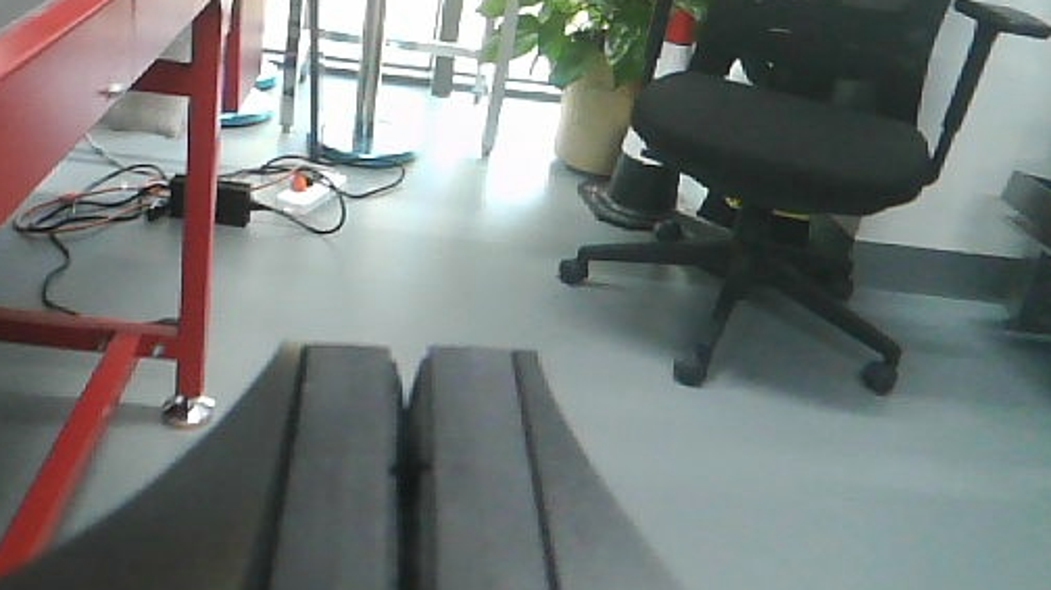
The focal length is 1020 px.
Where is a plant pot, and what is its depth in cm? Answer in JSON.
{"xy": [597, 107], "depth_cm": 266.9}
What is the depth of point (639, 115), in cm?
183.2
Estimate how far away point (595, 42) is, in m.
2.560
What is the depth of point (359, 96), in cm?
268.5
